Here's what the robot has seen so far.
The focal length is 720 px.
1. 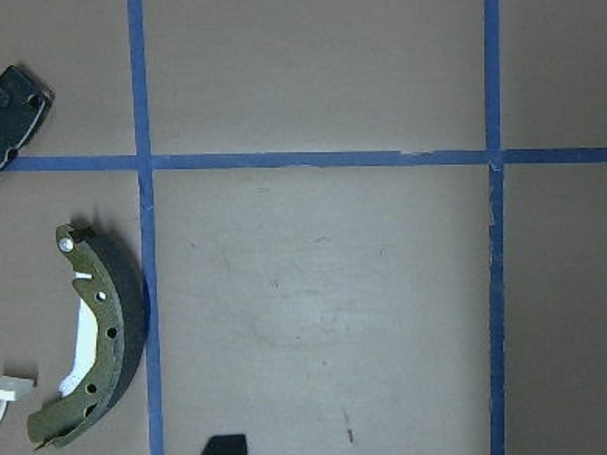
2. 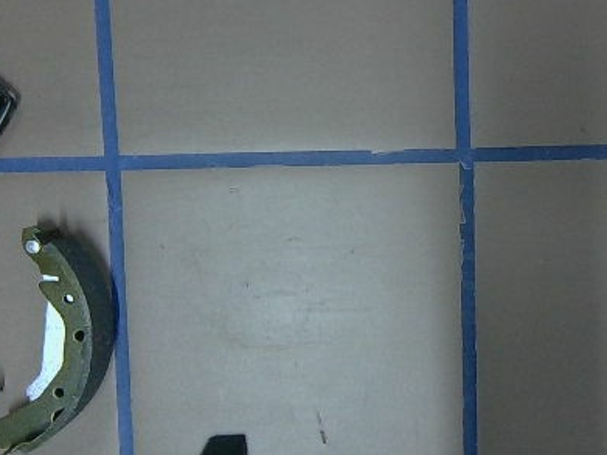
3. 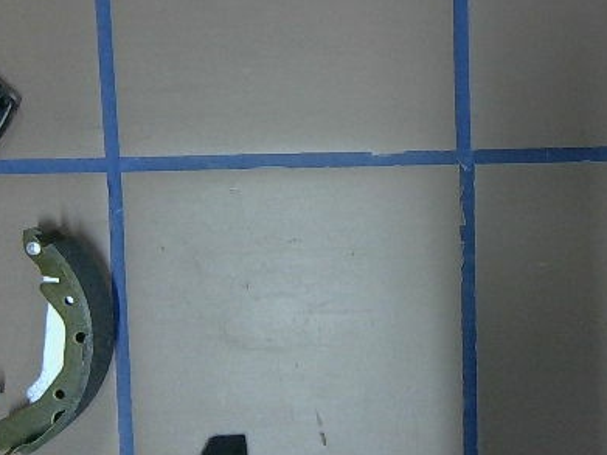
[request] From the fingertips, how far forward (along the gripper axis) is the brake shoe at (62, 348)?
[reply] Around 12.4 inches.
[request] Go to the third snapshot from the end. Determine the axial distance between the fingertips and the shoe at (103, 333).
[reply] Around 12.3 inches.
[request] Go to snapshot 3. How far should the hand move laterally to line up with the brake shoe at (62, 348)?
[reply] Left by 9.7 inches.
